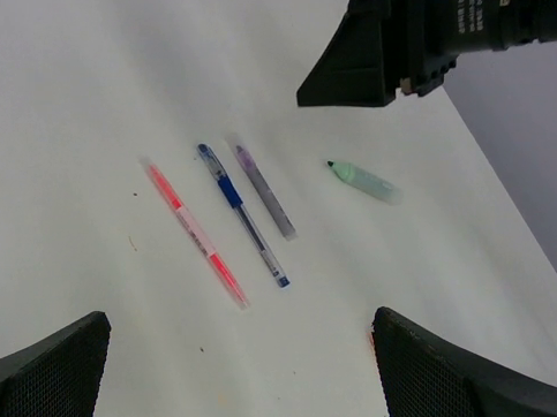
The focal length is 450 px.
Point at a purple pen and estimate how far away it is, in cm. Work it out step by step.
Pixel: (240, 151)
Endpoints: (230, 135), (292, 238)
Size in the image = √((292 − 230)² + (238 − 135)²) = 120 px
Actual size ≈ 12.0 cm
Distance = focal length × actual size / size in the image = 450 × 12.0 / 120 = 45.0 cm
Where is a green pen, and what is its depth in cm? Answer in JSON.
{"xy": [349, 174], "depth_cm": 49.6}
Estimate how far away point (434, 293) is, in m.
0.493
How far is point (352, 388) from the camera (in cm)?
39.2
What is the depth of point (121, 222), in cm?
35.4
